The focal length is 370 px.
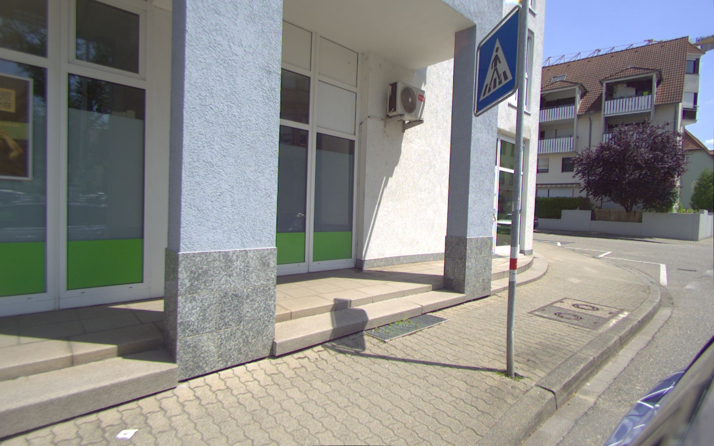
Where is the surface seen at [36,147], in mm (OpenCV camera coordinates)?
(-2877, -622, 3360)

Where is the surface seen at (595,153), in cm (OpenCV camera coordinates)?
(1706, -440, 2589)

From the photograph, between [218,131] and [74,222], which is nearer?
[218,131]

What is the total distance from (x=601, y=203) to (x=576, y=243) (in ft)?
52.7

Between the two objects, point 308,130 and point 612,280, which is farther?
point 612,280

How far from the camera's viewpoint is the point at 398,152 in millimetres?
6889

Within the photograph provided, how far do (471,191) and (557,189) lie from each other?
31.5 m

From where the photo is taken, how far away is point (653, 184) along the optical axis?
23.7 metres

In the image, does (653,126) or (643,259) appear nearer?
(643,259)

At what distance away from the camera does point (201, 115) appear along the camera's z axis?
108 inches

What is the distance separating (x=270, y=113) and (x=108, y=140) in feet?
6.04

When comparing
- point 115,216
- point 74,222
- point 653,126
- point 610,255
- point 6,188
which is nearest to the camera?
point 6,188

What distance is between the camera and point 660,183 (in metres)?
23.8

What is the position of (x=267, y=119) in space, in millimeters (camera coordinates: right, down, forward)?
(-723, -809, 3135)

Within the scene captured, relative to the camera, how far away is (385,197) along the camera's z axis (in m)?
6.77

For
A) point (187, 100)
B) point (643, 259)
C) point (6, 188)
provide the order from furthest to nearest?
point (643, 259)
point (6, 188)
point (187, 100)

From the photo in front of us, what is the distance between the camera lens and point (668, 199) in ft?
76.6

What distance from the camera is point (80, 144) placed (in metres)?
3.56

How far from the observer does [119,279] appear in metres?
3.81

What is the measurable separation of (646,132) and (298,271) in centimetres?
2818

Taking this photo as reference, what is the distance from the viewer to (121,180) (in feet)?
12.6

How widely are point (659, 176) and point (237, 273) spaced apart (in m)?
29.7

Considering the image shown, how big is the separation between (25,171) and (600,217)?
3195cm
